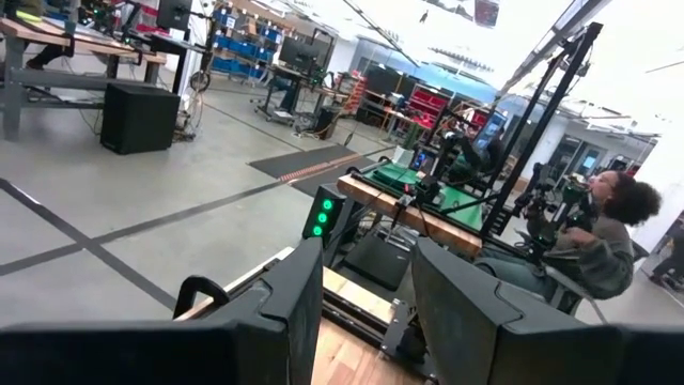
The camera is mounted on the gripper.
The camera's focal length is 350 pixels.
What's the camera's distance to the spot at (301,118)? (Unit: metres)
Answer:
Close to 5.684 m.
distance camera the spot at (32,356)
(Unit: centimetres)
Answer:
The depth is 3.5 cm.
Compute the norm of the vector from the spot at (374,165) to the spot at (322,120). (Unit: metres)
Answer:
Estimated: 3.485 m.
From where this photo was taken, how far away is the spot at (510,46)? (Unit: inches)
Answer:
It's roughly 181.7 in from the lens.
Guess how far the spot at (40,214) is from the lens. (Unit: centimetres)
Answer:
I'd estimate 186.4 cm.
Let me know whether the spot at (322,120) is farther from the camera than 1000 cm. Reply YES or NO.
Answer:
NO
